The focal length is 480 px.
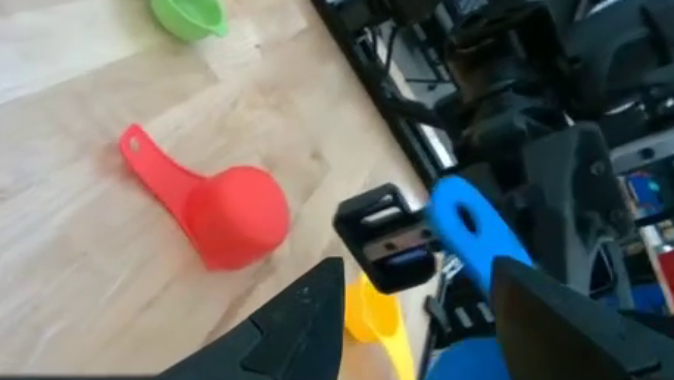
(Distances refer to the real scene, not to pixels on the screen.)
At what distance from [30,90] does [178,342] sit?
7.13 inches

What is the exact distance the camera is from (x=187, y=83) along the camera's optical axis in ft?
1.36

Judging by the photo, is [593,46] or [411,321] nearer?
[593,46]

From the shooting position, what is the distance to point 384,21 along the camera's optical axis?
68.2 centimetres

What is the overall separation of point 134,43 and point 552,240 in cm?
34.9

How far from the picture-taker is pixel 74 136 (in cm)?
31.5

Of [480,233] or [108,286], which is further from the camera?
[108,286]

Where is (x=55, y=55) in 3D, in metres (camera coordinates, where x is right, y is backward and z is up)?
(-0.184, -0.326, 0.088)

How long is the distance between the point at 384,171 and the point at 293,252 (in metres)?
0.26

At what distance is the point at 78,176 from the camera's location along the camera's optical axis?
30.7 cm

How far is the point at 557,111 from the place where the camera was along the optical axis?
240 millimetres

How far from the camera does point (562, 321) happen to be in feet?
0.23

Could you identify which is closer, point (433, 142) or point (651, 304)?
point (433, 142)

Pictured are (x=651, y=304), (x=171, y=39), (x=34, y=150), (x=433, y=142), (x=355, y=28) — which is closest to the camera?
(x=34, y=150)

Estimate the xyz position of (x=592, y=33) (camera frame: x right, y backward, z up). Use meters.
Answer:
(0.139, -0.250, 0.085)

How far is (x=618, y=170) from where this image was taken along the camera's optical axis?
7.80 inches

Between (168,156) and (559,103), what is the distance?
26.9cm

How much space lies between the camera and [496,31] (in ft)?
0.97

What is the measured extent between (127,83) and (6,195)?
127 mm

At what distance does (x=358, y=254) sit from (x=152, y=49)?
10.33 inches

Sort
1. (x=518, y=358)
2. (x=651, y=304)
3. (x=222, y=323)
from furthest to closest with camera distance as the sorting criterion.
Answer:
(x=651, y=304), (x=222, y=323), (x=518, y=358)

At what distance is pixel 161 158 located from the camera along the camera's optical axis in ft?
1.16

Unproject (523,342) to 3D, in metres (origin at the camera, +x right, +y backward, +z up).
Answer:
(0.034, -0.083, -0.028)
